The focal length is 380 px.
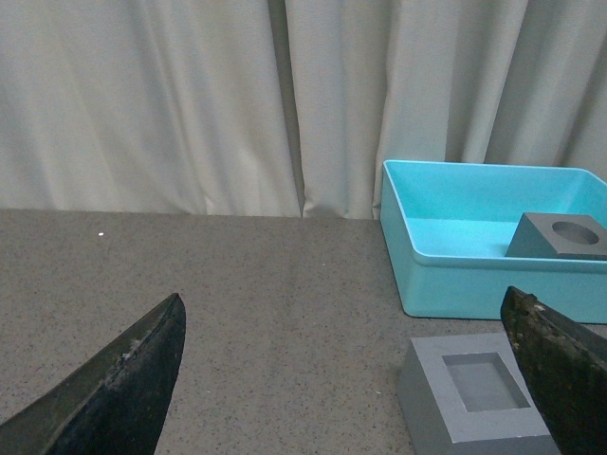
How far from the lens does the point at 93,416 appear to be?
6.2cm

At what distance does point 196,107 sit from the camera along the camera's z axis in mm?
536

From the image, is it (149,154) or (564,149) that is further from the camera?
(564,149)

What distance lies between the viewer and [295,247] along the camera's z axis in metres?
0.57

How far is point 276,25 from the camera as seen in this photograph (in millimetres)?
495

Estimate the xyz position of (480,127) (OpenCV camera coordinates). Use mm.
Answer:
(262, -157, 557)

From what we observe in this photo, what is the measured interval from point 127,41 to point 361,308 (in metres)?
0.46

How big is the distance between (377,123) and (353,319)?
0.980 feet

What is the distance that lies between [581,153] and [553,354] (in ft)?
2.25

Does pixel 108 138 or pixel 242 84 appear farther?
pixel 108 138

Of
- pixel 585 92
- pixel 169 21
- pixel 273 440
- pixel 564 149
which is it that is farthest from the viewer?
pixel 564 149

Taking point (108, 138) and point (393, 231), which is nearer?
point (393, 231)

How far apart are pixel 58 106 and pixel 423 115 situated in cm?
52.9

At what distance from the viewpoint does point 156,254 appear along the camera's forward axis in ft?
1.79

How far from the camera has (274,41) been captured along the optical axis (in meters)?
0.50

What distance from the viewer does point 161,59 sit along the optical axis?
1.674ft

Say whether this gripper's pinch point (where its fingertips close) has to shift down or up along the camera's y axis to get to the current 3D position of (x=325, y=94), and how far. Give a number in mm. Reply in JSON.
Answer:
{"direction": "up", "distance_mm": 209}

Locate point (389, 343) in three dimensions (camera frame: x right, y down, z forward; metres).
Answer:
(0.096, 0.123, 0.422)

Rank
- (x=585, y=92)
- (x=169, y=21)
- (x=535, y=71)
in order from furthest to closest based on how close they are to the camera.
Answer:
(x=585, y=92) → (x=535, y=71) → (x=169, y=21)

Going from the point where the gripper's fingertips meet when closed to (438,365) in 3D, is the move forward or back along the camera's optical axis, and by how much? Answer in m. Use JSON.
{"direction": "forward", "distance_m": 0.204}

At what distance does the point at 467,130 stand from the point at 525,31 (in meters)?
0.14

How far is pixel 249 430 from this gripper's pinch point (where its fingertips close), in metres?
0.29

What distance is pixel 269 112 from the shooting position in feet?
1.75

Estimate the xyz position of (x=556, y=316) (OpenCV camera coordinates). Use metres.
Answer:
(0.057, 0.019, 0.085)

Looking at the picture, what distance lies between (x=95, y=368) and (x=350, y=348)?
1.213ft

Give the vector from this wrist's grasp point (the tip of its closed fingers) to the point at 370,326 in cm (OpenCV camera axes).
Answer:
(6.8, 9.0, 34.0)

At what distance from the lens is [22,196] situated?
63.0 centimetres
